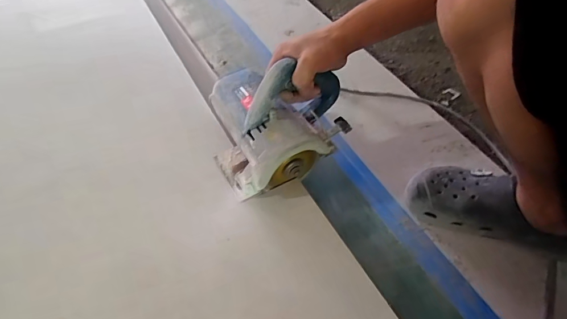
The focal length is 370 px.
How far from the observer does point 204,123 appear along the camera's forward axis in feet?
2.116

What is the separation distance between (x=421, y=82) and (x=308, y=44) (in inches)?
20.70

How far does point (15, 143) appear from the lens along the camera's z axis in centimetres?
60.5

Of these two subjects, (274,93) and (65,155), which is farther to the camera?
(65,155)

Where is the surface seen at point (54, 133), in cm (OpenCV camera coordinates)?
(-38.0, -4.3, 61.6)

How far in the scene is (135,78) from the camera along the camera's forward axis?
0.708m

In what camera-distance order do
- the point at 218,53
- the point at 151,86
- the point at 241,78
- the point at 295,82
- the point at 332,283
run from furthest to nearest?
the point at 218,53
the point at 151,86
the point at 241,78
the point at 332,283
the point at 295,82

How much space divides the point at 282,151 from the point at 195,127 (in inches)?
7.96

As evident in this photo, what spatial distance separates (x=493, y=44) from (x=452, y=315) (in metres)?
0.370

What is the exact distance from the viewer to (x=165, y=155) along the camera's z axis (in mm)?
619

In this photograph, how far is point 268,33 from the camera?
3.021 ft

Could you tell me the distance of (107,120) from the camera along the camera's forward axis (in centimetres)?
63.8

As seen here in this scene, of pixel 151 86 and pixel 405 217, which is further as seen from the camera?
pixel 151 86

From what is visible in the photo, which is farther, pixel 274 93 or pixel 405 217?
pixel 405 217

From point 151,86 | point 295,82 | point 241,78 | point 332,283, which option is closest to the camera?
point 295,82

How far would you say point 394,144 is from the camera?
2.281 ft

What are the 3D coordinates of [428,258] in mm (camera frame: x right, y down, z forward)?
(215, 146, 549)

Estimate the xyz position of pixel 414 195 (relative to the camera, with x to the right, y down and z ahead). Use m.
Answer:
(0.203, 0.055, 0.574)

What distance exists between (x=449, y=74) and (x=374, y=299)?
647mm

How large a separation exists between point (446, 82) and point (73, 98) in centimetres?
81.2

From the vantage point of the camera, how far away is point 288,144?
511 mm

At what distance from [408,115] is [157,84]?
0.493 m

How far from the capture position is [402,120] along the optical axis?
728mm
